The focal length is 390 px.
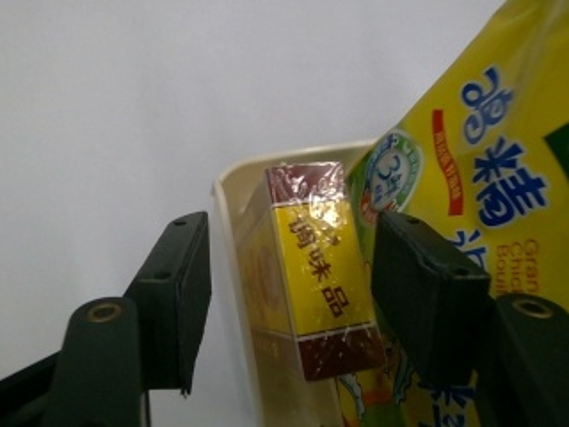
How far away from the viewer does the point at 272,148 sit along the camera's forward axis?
0.824 ft

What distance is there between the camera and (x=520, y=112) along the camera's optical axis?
87mm

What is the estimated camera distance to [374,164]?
15.6 cm

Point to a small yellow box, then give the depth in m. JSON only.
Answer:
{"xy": [313, 271], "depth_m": 0.110}

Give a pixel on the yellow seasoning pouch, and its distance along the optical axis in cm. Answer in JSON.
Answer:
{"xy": [523, 178], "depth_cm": 8.7}

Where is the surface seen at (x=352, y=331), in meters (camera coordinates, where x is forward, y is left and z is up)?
(0.109, -0.019, -0.033)

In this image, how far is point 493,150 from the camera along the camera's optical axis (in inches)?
3.70

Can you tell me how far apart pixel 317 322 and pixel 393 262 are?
31 millimetres

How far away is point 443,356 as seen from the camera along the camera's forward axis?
74 mm

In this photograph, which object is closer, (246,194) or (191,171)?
(246,194)

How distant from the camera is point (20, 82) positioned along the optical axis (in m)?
0.22

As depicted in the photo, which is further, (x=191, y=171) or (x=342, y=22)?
(x=342, y=22)

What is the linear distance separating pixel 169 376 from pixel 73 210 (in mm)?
173

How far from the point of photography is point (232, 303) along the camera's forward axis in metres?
0.22

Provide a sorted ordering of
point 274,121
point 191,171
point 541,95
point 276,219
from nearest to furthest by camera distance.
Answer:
point 541,95
point 276,219
point 191,171
point 274,121

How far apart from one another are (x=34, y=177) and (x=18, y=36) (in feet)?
0.30

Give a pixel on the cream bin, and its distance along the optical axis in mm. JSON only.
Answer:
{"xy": [233, 191], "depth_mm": 189}

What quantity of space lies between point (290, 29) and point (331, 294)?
228 millimetres

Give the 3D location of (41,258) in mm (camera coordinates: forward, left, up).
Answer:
(200, 131, -25)

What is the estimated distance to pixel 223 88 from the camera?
0.826 ft
